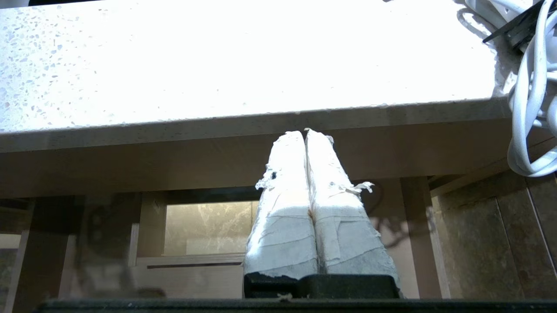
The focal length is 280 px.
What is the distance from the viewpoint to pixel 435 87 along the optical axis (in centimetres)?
17.5

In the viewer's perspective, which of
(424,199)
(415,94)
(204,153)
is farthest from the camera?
(424,199)

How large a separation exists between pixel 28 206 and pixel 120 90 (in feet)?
1.955

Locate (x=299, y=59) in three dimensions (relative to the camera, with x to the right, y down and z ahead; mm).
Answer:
(11, -65, 184)

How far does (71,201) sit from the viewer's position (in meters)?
0.664

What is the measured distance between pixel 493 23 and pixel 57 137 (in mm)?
303

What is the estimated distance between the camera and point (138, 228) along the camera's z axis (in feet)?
1.819

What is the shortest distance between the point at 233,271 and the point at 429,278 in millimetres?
400

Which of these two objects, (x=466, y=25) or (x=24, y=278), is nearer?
(x=466, y=25)

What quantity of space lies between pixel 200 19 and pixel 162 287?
60.7cm

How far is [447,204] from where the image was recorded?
0.641 metres

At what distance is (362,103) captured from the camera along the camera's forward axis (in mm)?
174

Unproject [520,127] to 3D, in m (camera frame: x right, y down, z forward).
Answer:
(0.131, -0.016, 0.153)

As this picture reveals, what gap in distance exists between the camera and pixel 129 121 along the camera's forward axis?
175mm

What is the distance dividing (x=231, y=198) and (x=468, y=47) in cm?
58.0

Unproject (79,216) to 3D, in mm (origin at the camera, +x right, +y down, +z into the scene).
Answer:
(-489, 143, 664)

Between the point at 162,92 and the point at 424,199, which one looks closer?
the point at 162,92

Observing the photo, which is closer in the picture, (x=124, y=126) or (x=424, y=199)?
(x=124, y=126)

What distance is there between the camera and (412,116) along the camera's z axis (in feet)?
0.607

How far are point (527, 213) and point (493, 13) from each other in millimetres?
382

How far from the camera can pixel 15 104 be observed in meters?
0.182

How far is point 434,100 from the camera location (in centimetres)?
17.3

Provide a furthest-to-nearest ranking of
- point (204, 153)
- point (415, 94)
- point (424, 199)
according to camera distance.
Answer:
point (424, 199)
point (204, 153)
point (415, 94)
